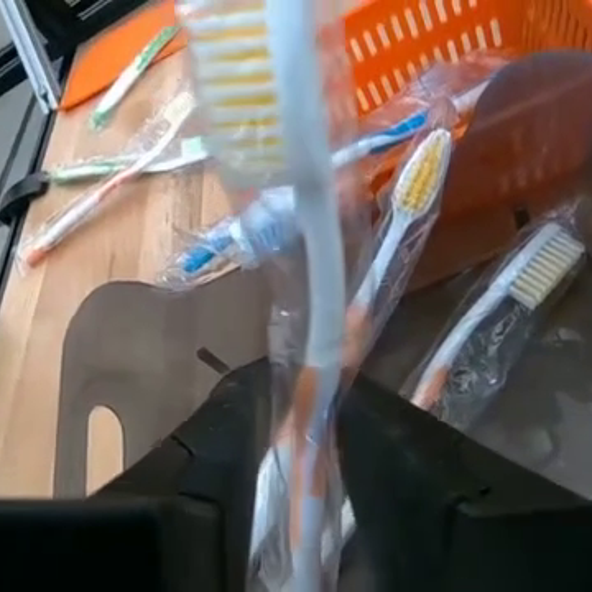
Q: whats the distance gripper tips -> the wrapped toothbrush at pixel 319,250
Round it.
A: 0.03 metres
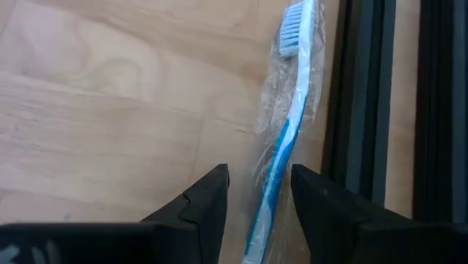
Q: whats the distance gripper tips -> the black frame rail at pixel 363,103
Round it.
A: 0.06 metres
